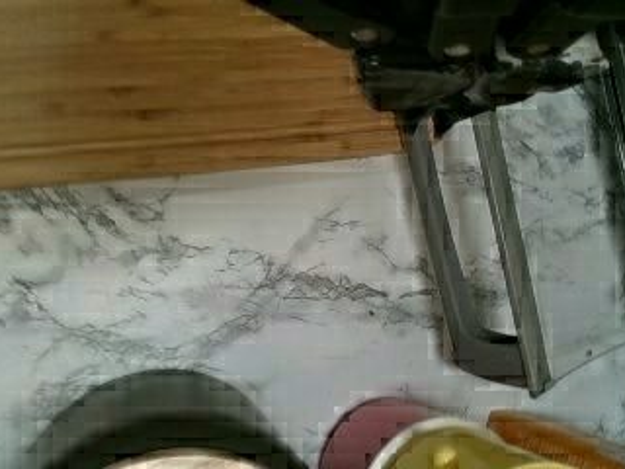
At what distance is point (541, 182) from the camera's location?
1.558 feet

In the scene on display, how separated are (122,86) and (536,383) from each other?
0.31m

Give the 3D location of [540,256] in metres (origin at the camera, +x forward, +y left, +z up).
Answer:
(0.470, -0.178, -0.018)

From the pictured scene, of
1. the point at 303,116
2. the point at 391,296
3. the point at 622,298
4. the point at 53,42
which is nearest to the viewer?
the point at 53,42

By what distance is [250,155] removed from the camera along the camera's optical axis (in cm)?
39.3

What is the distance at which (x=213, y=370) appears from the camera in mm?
394

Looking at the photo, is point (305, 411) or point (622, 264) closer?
point (305, 411)

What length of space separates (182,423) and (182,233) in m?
0.16

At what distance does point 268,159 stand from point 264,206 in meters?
0.03

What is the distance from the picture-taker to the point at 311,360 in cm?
41.3

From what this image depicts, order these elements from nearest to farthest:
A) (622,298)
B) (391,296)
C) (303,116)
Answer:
(303,116), (391,296), (622,298)

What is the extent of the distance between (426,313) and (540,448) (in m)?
0.11

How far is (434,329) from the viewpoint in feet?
1.45

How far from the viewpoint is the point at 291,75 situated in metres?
0.40

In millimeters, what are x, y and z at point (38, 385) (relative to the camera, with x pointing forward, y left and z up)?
(364, 164, -90)

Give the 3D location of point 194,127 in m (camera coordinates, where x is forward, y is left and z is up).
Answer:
(0.384, 0.075, 0.068)

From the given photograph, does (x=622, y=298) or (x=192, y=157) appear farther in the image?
(x=622, y=298)

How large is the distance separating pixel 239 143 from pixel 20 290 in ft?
0.52

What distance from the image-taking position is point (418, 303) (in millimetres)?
438

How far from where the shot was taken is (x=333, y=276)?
0.42 meters

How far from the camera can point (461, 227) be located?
1.486 feet

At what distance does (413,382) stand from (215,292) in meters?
0.16

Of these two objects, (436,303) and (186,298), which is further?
(436,303)
